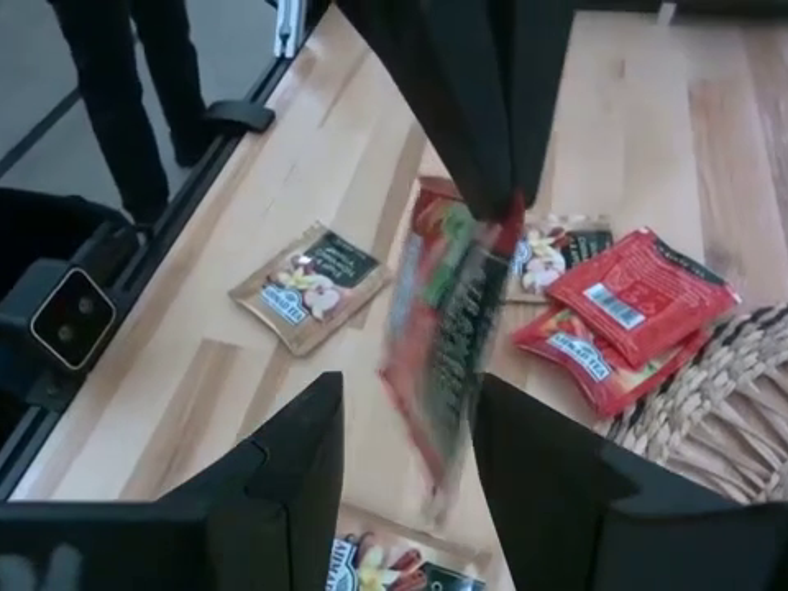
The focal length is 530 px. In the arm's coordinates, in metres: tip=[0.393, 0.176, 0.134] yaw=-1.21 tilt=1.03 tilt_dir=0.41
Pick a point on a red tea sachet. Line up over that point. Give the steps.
Red tea sachet: pixel (445, 335)
Going straight down, the gripper lands at: (407, 553)
Error right in the image ~ 0.008 m
Error up in the image ~ 0.008 m
Image right, in the arm's axes = (cos(yaw), sin(yaw)) = (cos(-1.21), sin(-1.21)) = (0.353, -0.936)
Image up, in the arm's axes = (-sin(yaw), cos(yaw)) = (0.936, 0.353)
Move = error right * image right + error up * image up = 0.008 * (0.353, -0.936) + 0.008 * (0.936, 0.353) = (0.010, -0.005) m
Target = tip + move = (0.393, 0.176) + (0.010, -0.005) = (0.403, 0.171) m
Length of the move = sqrt(0.010**2 + (-0.005)**2) = 0.011 m
Already lined up (within 0.02 m)? 0.011 < 0.02, so yes
